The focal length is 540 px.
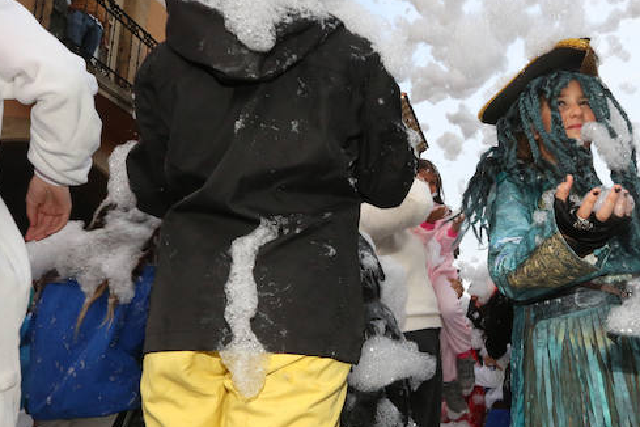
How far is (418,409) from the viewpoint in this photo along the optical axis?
2.55m

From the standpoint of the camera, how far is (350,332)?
4.32ft

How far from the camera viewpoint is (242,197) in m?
1.35

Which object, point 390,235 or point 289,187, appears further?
point 390,235

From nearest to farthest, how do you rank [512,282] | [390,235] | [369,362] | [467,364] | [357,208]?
[512,282], [357,208], [369,362], [390,235], [467,364]

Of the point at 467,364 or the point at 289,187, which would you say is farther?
the point at 467,364

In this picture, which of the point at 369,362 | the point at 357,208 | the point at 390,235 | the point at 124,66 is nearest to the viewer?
the point at 357,208

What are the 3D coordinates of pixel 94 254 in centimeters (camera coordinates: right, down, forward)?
(-80, 16, 217)

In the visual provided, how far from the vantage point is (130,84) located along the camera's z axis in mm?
9417

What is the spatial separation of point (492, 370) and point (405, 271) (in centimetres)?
199

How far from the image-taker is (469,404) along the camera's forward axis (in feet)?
15.0

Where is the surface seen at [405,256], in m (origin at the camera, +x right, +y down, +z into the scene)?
(0.43, 0.22, 2.71)

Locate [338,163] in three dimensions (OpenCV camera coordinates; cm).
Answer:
(5, -12, 138)

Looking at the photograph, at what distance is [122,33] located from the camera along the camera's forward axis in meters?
9.64

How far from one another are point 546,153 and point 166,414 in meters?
1.23

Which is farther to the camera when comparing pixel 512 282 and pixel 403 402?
pixel 403 402

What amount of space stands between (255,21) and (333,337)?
79 centimetres

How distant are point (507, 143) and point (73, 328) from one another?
1.61 metres

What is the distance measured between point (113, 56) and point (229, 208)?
8867mm

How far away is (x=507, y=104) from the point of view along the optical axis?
178 centimetres

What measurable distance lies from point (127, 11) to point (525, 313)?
9.90 metres

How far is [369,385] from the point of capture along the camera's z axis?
1961mm

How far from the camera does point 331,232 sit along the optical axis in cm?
138
